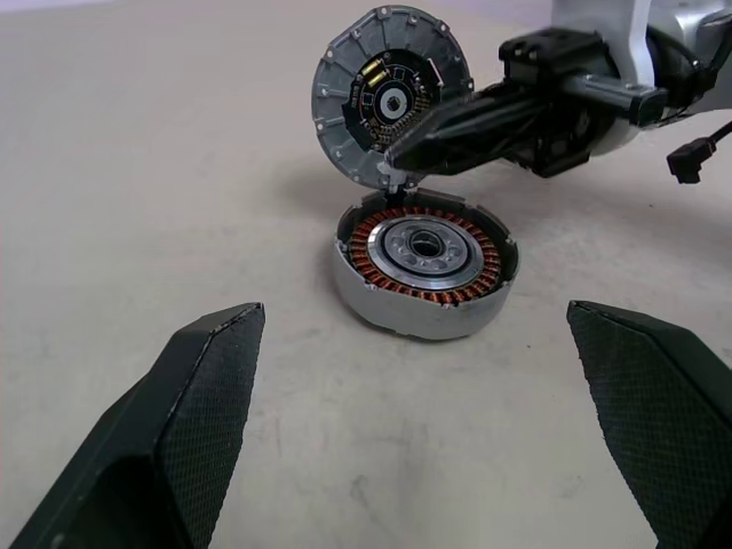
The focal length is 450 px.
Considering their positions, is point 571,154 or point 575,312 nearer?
point 575,312

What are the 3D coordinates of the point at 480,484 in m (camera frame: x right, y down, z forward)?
(0.041, 0.074, 0.162)

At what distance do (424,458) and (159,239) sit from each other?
16.8 centimetres

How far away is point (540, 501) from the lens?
15.8cm

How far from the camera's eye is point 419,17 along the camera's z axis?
19.2cm

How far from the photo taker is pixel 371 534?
0.146 meters

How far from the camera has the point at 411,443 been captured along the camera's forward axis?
171mm

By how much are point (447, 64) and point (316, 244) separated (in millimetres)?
109

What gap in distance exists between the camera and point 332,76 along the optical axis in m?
0.200

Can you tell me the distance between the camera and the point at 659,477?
71mm

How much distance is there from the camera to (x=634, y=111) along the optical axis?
159mm

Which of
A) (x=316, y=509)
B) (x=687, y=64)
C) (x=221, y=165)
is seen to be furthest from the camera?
(x=221, y=165)

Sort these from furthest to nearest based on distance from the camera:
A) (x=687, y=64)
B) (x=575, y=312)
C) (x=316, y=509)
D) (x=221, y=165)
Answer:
(x=221, y=165) → (x=687, y=64) → (x=316, y=509) → (x=575, y=312)

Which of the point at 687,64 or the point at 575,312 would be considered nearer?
the point at 575,312

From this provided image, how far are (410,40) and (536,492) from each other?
19.0 cm

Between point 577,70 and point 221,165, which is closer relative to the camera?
point 577,70

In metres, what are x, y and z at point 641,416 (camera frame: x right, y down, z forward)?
(0.047, 0.024, 0.076)

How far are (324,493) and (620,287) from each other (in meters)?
0.193

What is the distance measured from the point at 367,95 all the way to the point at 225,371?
16.4cm

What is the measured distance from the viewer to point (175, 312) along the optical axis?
201 mm

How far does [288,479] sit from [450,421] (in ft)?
0.214

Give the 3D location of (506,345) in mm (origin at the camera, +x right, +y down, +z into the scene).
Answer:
(65, 31, 208)

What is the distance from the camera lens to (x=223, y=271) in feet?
0.727
